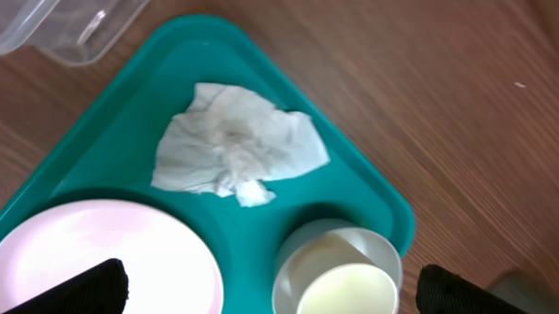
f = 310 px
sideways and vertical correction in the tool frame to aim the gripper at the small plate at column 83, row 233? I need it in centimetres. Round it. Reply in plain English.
The in-plane displacement from the gripper axis to the small plate at column 83, row 233 amounts to 16 centimetres to the left and 8 centimetres down.
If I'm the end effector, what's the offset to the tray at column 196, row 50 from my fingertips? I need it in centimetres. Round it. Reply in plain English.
To land the fingertips on the tray at column 196, row 50, translate the gripper 6 centimetres to the left, 5 centimetres up and 18 centimetres forward.
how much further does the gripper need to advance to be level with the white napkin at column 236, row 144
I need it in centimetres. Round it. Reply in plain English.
To be level with the white napkin at column 236, row 144, the gripper must still advance 16 centimetres.
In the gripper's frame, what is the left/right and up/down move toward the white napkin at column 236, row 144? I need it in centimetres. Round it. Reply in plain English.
To line the gripper up with the white napkin at column 236, row 144 in its own frame, it should move 3 centimetres to the left and 2 centimetres down.
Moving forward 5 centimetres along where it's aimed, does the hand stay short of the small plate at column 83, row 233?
yes
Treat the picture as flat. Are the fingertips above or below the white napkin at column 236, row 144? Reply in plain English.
In the picture, the fingertips are below the white napkin at column 236, row 144.
